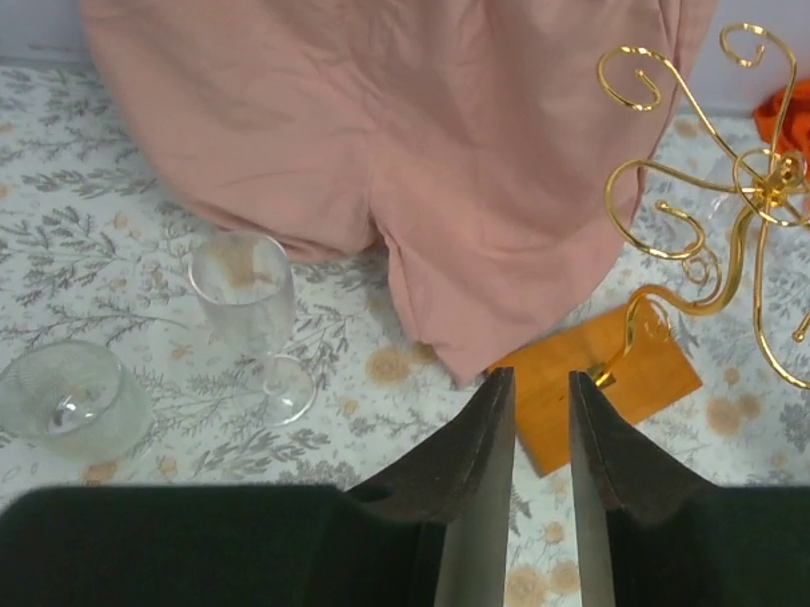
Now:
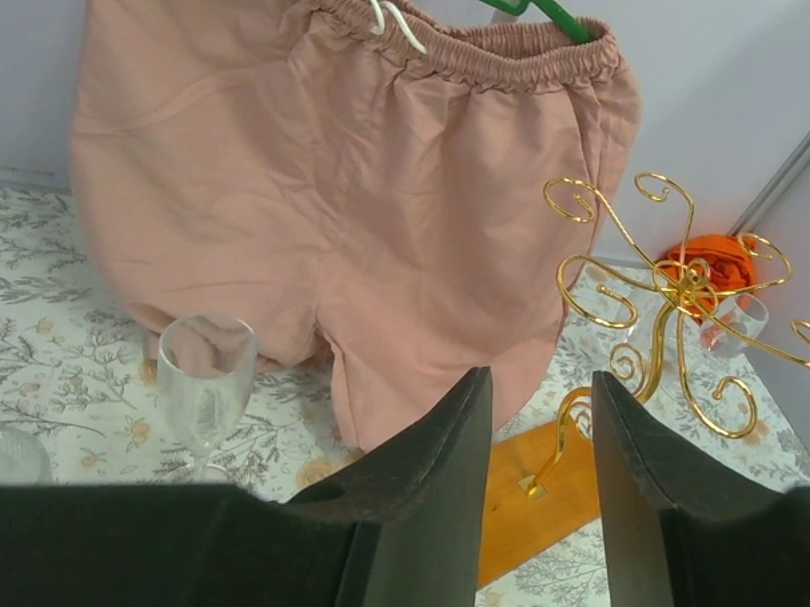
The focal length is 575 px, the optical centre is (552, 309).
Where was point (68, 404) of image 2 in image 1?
[153, 299]
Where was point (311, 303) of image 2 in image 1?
[363, 190]
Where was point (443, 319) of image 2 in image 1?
[505, 201]
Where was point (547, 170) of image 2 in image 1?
[613, 26]
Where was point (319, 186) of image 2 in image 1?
[355, 57]
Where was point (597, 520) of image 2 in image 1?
[668, 408]
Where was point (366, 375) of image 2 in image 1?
[423, 269]
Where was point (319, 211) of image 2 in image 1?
[359, 87]
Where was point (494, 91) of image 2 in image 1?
out of view
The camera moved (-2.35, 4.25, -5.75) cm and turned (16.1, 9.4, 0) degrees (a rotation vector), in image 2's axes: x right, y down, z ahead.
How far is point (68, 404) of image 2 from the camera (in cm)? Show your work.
Match in image 1: (153, 299)
Lens distortion: small
With the camera's turn undone = (153, 299) rotated by (-16.1, -9.4, 0) degrees = (-27, 476)
Disparity in x = -27 - 68 = -95 px
Pixels from centre = -27 - 552 = -579 px
Depth = (focal length * move right - pixels from centre * move ahead) / disparity = (575 * (-2.35) - (-579) * (-5.75)) / (-95) = (-1351.25 - 3329.25) / (-95) = -4680.5 / (-95) = 49.3 cm
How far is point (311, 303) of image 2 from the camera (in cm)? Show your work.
Match in image 1: (363, 190)
Lens distortion: small
With the camera's turn undone = (363, 190) rotated by (-16.1, -9.4, 0) degrees = (256, 351)
Disparity in x = 256 - 311 = -55 px
Pixels from centre = 256 - 552 = -296 px
Depth = (focal length * move right - pixels from centre * move ahead) / disparity = (575 * (-2.35) - (-296) * (-5.75)) / (-55) = (-1351.25 - 1702) / (-55) = -3053.25 / (-55) = 55.5 cm
